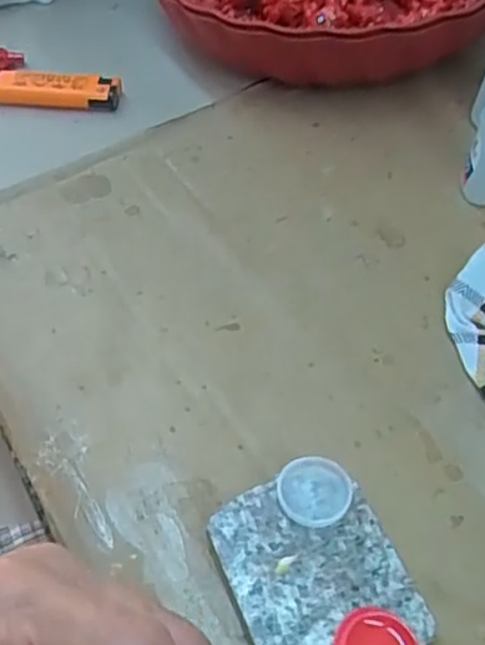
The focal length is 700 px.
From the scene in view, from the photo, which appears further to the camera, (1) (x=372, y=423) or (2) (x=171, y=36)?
(2) (x=171, y=36)

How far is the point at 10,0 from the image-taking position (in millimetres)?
517

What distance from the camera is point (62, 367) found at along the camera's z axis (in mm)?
322

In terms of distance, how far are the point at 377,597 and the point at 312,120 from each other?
0.934 feet

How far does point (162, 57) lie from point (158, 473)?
0.314 metres

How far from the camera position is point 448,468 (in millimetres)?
298

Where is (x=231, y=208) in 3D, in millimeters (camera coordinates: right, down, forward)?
(-7, -62, 383)

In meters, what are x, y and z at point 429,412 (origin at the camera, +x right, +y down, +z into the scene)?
(0.080, 0.039, 0.312)

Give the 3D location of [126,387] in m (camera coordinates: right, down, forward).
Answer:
(-0.053, 0.030, 0.314)

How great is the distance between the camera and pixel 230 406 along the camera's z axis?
31.2 cm

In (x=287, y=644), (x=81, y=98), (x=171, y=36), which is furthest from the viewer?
(x=171, y=36)

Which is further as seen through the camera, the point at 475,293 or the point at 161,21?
the point at 161,21

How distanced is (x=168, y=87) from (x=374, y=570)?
1.111ft

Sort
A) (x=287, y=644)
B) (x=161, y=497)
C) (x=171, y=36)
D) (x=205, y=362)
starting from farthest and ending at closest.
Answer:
1. (x=171, y=36)
2. (x=205, y=362)
3. (x=161, y=497)
4. (x=287, y=644)

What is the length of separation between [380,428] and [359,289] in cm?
7.6

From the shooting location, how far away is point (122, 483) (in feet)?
0.941

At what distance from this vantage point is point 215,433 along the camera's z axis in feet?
0.998

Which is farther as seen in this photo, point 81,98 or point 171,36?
point 171,36

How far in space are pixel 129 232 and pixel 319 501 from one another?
0.180 m

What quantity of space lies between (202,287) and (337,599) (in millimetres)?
163

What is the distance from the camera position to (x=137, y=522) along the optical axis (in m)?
0.279

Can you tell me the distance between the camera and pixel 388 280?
35.4 centimetres

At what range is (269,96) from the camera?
44.5cm
